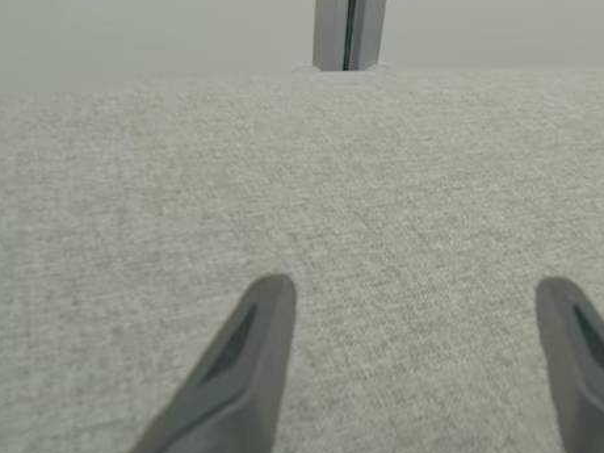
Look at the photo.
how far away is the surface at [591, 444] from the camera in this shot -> Approx. 7.3 cm
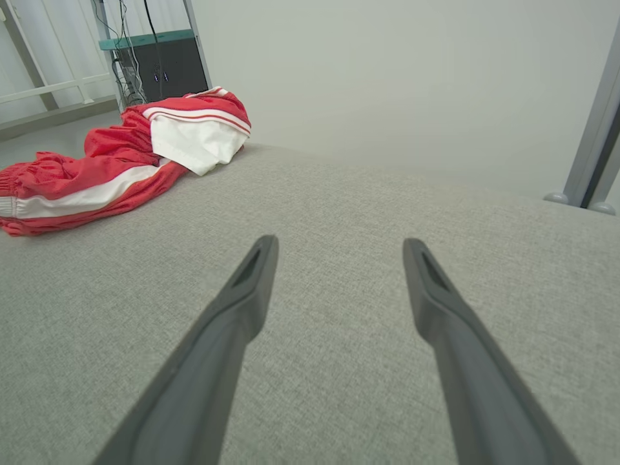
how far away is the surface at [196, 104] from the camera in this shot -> Approx. 45.9 cm
